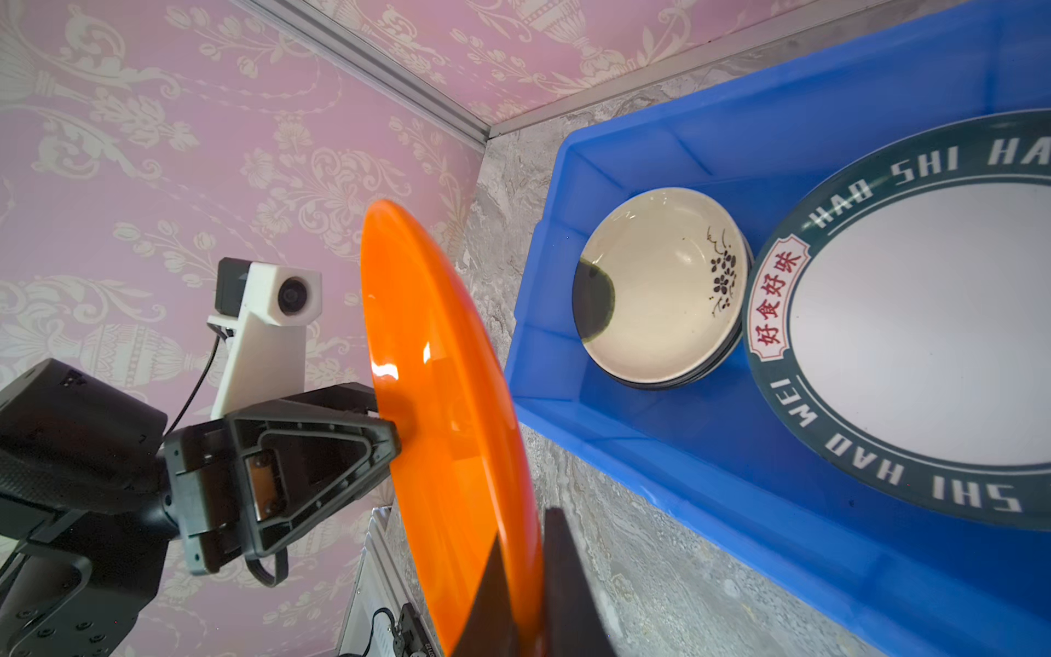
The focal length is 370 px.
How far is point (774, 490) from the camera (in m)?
0.25
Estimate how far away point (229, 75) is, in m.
0.50
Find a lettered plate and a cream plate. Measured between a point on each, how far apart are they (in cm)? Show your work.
Lettered plate: at (899, 299), depth ≈ 20.8 cm
Cream plate: at (662, 270), depth ≈ 31.7 cm
Offset in the image plane ≈ 9.9 cm
Depth offset = 31.7 - 20.8 = 10.9 cm
Straight-line distance = √(offset in the image plane² + depth offset²) = √(9.9² + 10.9²) = 14.7 cm
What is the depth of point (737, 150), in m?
0.27
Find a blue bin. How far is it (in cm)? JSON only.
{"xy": [928, 582], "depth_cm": 17.8}
